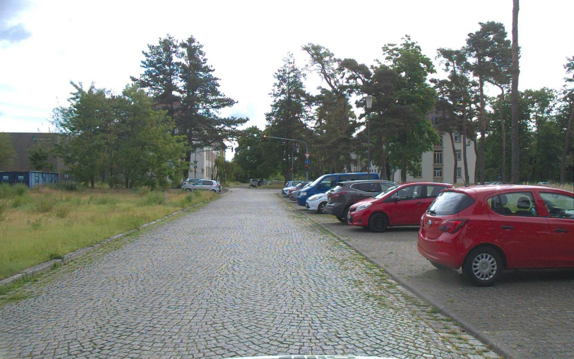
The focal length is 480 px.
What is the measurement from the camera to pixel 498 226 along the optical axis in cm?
741

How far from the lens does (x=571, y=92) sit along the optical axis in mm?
75679

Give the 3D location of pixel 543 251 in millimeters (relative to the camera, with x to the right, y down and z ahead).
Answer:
(3883, 1098, 7446)

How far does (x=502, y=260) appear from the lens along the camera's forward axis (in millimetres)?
7375

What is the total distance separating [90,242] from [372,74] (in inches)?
1696

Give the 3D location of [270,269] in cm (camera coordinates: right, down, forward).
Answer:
(-37, 153, 841)

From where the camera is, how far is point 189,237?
518 inches

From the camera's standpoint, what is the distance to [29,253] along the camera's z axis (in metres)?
9.12

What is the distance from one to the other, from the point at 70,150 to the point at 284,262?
139ft

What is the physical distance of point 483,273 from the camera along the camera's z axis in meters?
7.34

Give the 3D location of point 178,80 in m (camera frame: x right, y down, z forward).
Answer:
(-15.87, -12.88, 67.59)

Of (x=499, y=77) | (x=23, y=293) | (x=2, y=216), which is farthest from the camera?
(x=499, y=77)

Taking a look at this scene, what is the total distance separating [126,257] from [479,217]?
22.1 feet

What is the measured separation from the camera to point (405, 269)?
8.79m

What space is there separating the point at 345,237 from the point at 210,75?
195 feet

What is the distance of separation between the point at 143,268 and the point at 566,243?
6.92 metres

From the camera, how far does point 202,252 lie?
34.0 feet

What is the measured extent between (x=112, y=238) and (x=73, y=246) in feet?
6.74

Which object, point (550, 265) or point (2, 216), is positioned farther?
point (2, 216)

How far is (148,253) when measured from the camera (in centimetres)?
1033

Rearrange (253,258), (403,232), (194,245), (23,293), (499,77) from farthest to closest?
(499,77)
(403,232)
(194,245)
(253,258)
(23,293)

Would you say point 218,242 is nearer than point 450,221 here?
No

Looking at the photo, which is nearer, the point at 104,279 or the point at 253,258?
the point at 104,279
